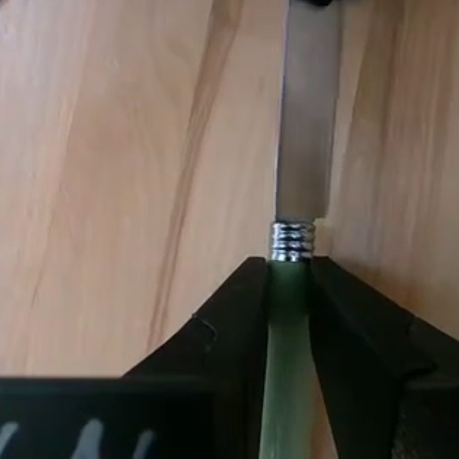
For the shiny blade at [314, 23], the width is 1.3 cm.
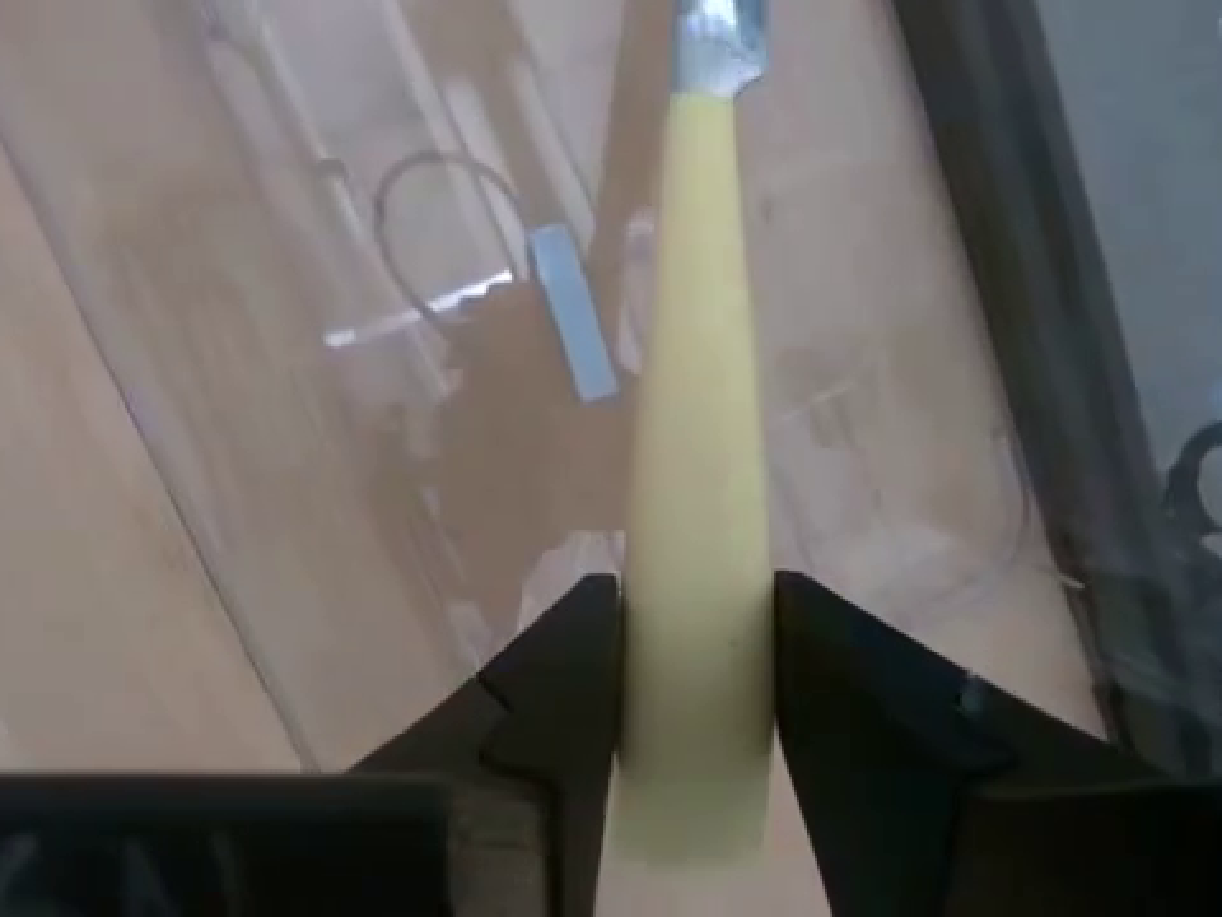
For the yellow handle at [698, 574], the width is 1.7 cm.
